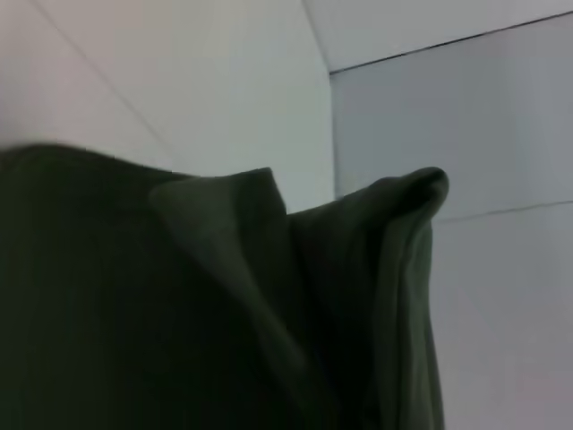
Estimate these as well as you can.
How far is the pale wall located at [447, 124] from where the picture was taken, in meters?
Its depth is about 1.046 metres.
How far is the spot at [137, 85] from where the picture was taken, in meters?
Its depth is about 0.417 metres.
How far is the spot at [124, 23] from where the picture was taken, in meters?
Its depth is about 0.416 metres.
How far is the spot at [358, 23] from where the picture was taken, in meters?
Its depth is about 1.086 metres.
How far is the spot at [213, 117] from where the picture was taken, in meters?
Its depth is about 0.544 metres.
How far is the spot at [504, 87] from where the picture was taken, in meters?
Its depth is about 1.036 metres.
